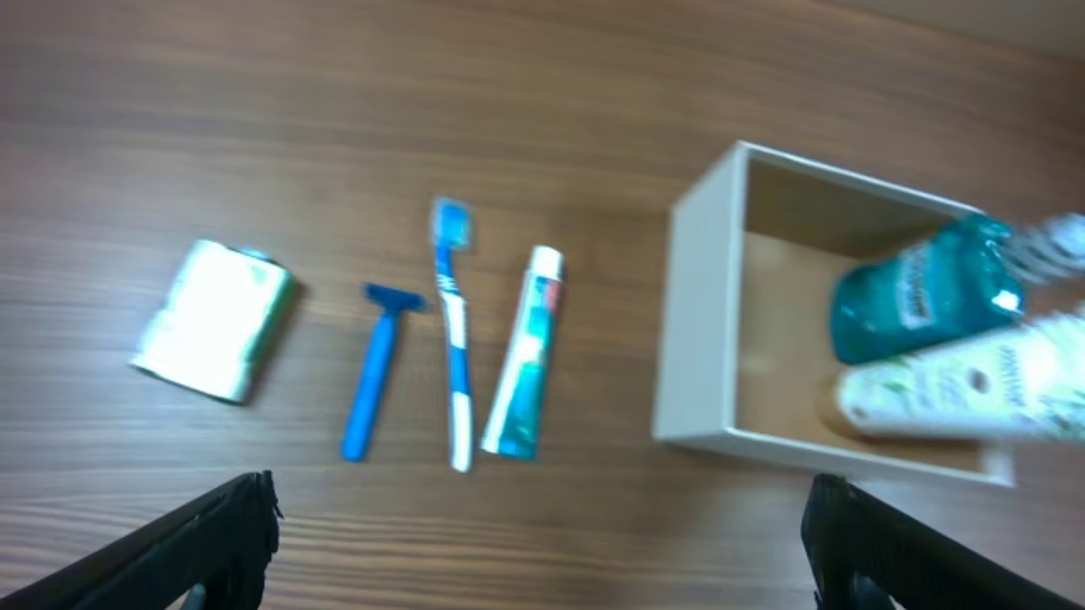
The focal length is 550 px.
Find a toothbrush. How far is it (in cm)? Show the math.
Position in the image: (450, 210)
Edge pixels: (451, 198), (454, 468)
Apparent size = √((454 - 451)² + (468 - 198)²) = 270 px
Physical size ≈ 18.7 cm
Depth = focal length × physical size / apparent size = 550 × 18.7 / 270 = 38.1 cm
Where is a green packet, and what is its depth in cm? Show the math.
Position in the image: (209, 332)
Edge pixels: (185, 385), (250, 251)
Apparent size = √((250 - 185)² + (385 - 251)²) = 149 px
Physical size ≈ 8.7 cm
Depth = focal length × physical size / apparent size = 550 × 8.7 / 149 = 32.1 cm
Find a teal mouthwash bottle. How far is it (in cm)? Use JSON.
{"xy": [943, 293], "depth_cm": 34.3}
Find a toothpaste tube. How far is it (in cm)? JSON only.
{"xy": [511, 439], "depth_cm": 36.2}
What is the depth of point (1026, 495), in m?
0.44
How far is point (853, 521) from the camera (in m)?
0.08
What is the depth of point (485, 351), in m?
0.38
